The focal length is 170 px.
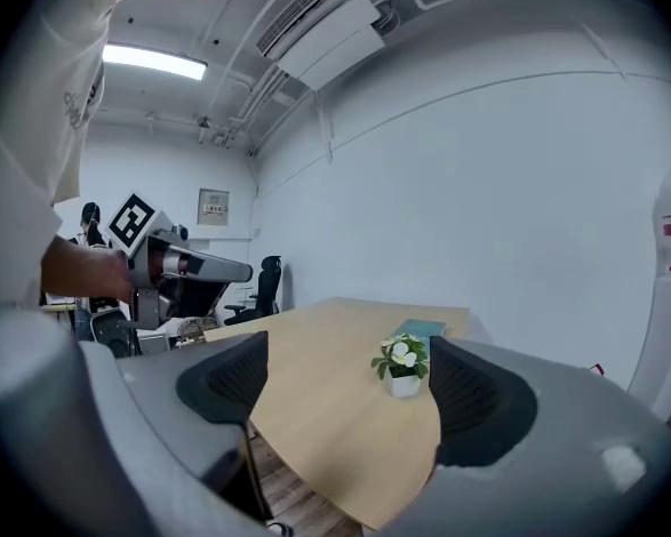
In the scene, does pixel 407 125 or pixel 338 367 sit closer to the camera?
pixel 338 367

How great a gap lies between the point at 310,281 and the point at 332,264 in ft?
1.223

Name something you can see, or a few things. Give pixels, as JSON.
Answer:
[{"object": "plant", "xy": [404, 367]}]

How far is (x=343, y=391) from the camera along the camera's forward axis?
373 mm

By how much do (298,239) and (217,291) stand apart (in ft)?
5.549

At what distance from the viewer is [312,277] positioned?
1725mm

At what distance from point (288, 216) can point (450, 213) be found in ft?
5.493

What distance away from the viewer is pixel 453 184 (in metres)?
0.792

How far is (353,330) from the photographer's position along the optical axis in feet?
2.443

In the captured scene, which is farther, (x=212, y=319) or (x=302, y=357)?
(x=212, y=319)

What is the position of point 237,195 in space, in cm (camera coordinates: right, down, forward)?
(-157.2, -112.2, 239.5)

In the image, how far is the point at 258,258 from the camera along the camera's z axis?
257.1cm

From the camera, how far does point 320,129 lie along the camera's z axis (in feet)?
4.889

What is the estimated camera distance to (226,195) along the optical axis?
2.287 metres

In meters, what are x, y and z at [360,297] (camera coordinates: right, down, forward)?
(0.195, 0.230, 1.334)

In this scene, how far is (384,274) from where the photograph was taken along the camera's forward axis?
46.07 inches

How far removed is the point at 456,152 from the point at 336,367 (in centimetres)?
122.1

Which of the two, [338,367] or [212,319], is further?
[212,319]
